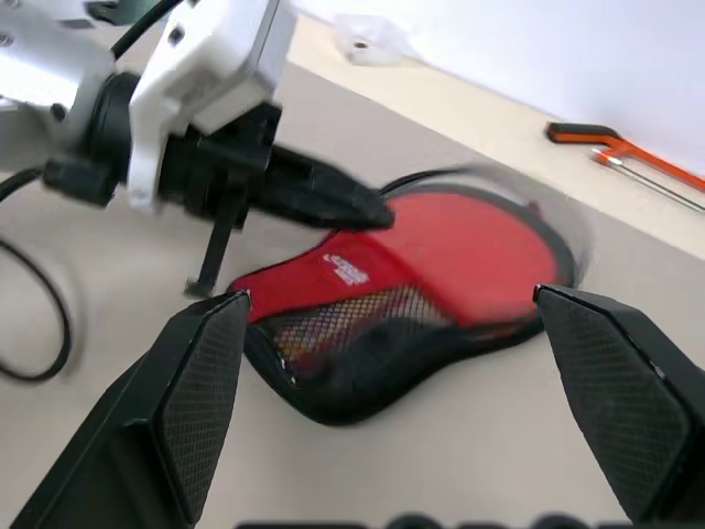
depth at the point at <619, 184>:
46.5 cm
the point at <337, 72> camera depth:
59.2 cm
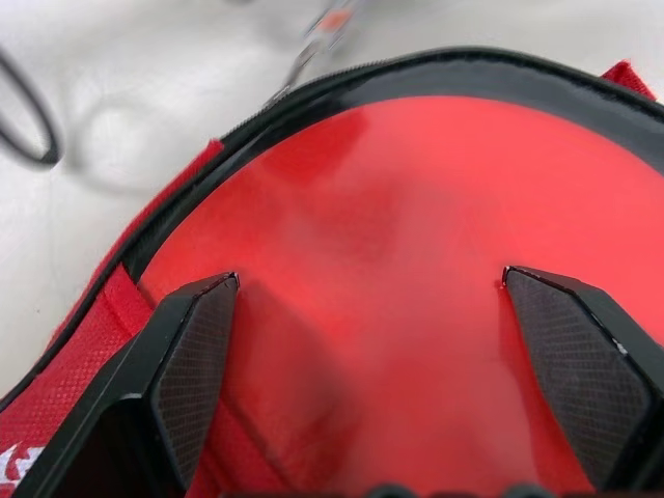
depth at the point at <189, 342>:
7.2 cm
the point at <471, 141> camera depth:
12.5 cm
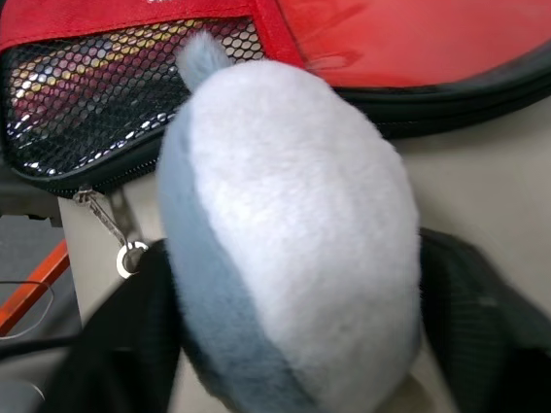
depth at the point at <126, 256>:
14.1 cm
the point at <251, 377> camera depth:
6.6 cm
